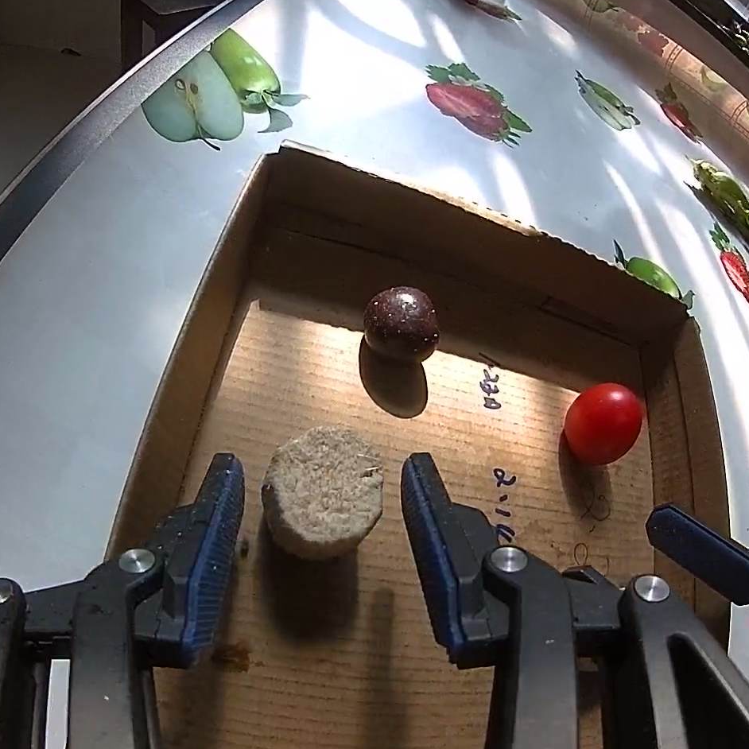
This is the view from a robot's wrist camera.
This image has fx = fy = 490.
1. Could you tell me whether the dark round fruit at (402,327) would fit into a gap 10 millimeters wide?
No.
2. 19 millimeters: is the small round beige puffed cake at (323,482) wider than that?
Yes.
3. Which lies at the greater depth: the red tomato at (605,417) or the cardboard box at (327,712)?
The red tomato.
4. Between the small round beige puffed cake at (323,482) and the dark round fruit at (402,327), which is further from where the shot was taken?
The dark round fruit.
